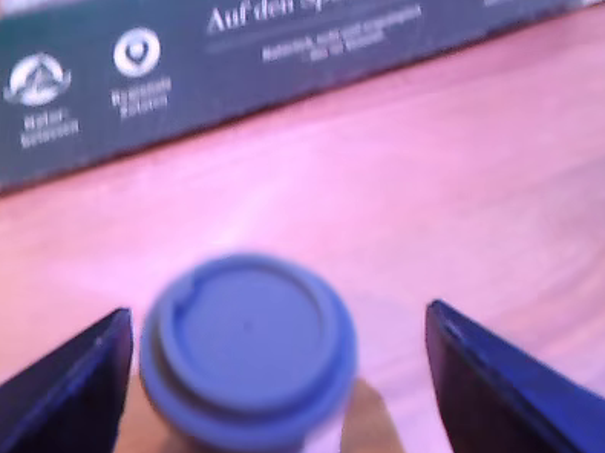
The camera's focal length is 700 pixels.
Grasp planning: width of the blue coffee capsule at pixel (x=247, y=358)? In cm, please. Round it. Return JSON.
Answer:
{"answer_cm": 3}
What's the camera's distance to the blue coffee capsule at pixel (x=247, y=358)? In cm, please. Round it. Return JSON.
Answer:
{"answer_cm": 11}
